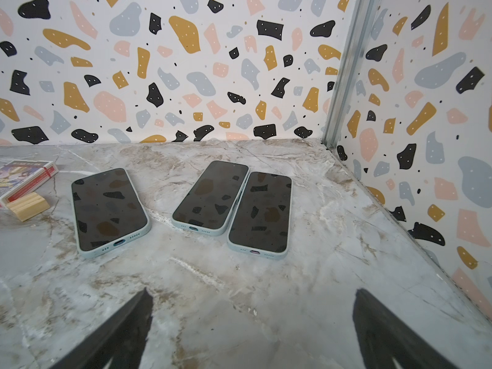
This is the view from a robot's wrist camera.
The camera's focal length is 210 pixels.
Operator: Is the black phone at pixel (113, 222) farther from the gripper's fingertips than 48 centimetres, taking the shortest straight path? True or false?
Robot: False
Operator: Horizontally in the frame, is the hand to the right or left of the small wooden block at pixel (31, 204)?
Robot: right
